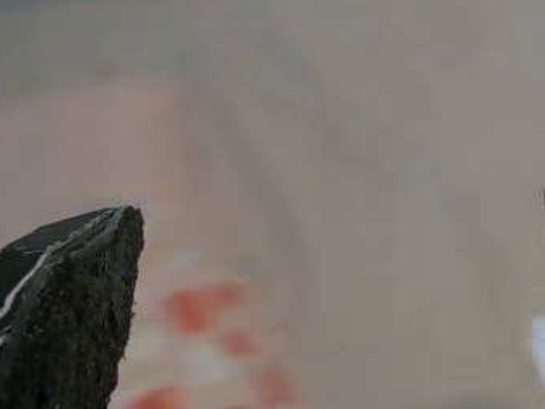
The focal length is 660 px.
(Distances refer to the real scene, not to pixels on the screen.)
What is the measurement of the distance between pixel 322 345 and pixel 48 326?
0.477m

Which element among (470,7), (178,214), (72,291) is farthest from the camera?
(470,7)

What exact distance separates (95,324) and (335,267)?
1.662 ft

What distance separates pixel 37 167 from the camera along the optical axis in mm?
481

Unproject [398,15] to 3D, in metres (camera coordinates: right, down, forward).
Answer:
(0.170, -0.255, 0.875)

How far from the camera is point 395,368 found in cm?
51.8

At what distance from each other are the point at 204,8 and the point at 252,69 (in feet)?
0.485

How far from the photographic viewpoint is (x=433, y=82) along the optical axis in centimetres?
78.9

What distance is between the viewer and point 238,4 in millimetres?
903

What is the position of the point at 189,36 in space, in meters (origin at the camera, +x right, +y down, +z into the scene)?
(-0.108, -0.220, 0.856)

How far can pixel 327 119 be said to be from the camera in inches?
29.92

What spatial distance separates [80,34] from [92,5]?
0.071 m

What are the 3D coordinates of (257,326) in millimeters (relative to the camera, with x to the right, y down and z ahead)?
(-10, 78, 433)

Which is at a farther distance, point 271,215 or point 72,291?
point 271,215

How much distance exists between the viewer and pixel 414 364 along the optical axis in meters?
0.518

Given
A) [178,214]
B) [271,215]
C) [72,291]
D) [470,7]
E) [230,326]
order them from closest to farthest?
1. [72,291]
2. [230,326]
3. [178,214]
4. [271,215]
5. [470,7]

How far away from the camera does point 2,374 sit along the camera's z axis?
6.5cm

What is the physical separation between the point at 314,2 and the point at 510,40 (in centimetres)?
26.6

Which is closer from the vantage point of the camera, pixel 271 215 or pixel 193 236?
pixel 193 236

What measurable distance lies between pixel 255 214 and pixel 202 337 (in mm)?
259

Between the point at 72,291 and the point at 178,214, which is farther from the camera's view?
the point at 178,214

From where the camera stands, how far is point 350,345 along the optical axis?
53.4 cm

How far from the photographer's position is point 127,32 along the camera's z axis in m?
0.864
